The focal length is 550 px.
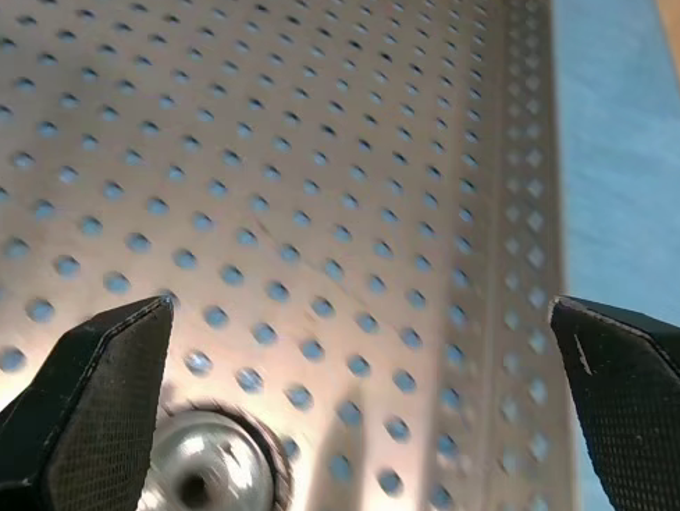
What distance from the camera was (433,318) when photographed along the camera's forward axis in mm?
188

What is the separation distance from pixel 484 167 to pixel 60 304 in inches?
6.73

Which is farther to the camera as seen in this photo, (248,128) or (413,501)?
(248,128)

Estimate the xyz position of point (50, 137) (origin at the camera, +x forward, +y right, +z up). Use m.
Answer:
(0.178, -0.098, 0.040)

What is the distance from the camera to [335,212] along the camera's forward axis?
199 millimetres

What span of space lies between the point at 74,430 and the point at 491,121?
23.2 centimetres

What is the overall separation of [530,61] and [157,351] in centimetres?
24.0

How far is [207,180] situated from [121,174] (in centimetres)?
2.9

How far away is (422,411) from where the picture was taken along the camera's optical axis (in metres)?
0.17

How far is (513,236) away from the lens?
0.21m

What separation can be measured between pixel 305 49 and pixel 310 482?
180mm

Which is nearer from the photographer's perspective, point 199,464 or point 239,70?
point 199,464

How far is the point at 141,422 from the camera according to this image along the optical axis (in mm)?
83

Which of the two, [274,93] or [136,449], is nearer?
[136,449]

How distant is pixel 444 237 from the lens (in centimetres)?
20.8

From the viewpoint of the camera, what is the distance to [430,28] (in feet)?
0.92

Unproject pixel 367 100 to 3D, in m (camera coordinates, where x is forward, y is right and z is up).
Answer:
(0.237, 0.012, 0.066)

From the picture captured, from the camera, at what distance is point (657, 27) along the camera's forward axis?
0.36 metres

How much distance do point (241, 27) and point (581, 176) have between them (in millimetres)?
164

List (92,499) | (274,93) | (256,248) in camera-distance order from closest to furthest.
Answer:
(92,499) → (256,248) → (274,93)

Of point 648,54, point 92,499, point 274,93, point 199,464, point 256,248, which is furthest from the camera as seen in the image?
point 648,54

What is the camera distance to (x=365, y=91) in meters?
0.24

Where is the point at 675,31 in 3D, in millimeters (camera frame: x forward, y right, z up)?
(366, 214, 144)
